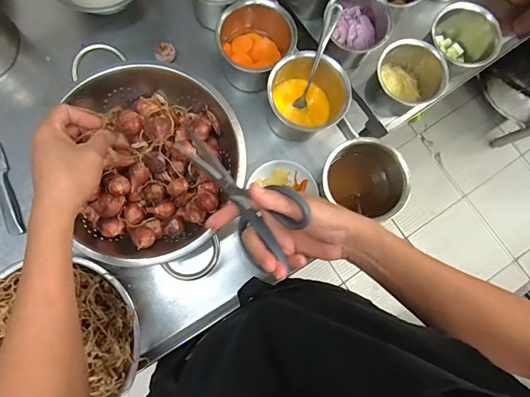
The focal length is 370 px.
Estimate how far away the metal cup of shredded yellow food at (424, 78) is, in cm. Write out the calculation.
Edge pixels: (367, 81), (448, 80)
True span ≈ 14.5 cm
Apparent span = √((448 - 367)² + (81 - 80)²) = 81 px
Depth = focal length × true span / apparent span = 370 × 14.5 / 81 = 66.2 cm
